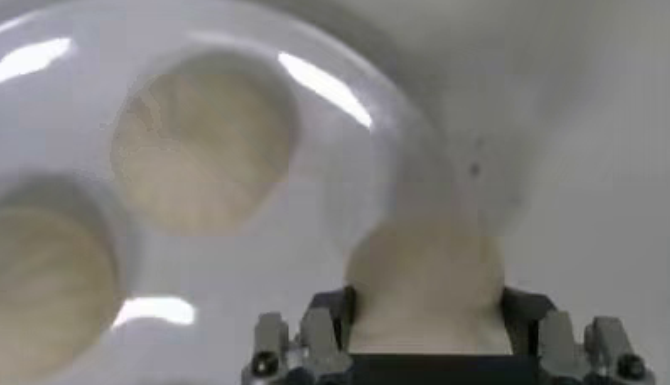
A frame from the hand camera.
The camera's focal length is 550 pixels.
Input: Is the surface at (189, 189) less than 9 inches out from the lens?
Output: no
Input: What's the depth of the surface at (389, 110) in this frame, in inches? Digits only.
Output: 11.3
Input: What's the distance between the surface at (471, 341) and the bun at (429, 265), in inches? Digits only.
Output: 1.4
Input: Is the bun at (429, 265) out past 4 inches from the camera?
Output: yes
Input: How far away does the surface at (272, 2) sit from the point where this was shot, in inches? Digits only.
Output: 12.0
Input: What's the z-distance of the surface at (399, 27) from the camera, in inches? Digits only.
Output: 12.2
Input: Checking: how far is the surface at (24, 205) from my camera right now, in inches? Digits only.
Output: 11.3
